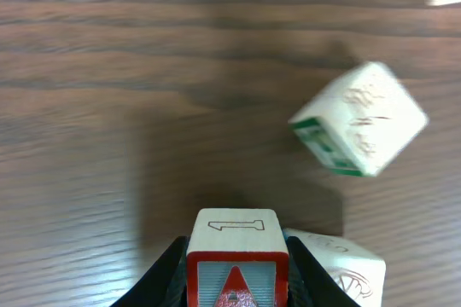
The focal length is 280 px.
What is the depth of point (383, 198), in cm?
13.0
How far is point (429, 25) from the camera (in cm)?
13.5
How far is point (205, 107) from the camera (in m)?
0.119
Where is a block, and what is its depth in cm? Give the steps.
Location: (363, 118)
Endpoints: (319, 159), (402, 86)
Size in the image = √((402 − 319)² + (159 − 86)²) = 111 px
Physical size ≈ 4.1 cm
Distance from the camera = focal length × physical size ÷ size in the image = 280 × 4.1 ÷ 111 = 10.3 cm
